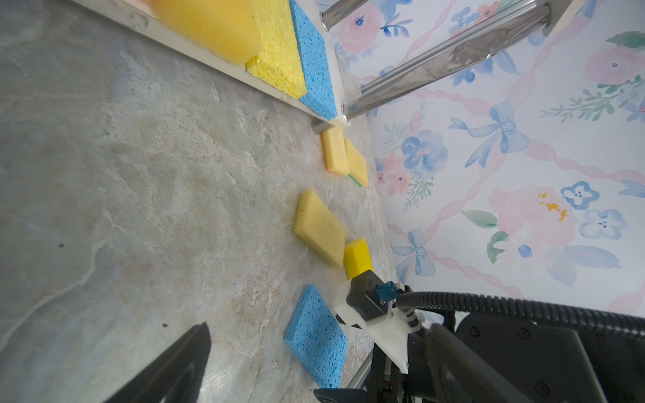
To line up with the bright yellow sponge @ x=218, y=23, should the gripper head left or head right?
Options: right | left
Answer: left
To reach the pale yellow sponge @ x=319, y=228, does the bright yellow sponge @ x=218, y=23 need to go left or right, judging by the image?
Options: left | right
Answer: right
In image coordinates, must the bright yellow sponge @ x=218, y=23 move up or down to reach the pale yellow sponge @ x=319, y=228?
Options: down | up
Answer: down
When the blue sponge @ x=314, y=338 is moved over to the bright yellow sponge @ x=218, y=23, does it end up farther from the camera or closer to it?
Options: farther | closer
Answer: closer
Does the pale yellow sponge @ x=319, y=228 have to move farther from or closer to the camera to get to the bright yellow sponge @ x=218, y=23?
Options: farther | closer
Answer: closer
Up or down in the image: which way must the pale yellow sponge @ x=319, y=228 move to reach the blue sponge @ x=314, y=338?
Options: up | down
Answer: down
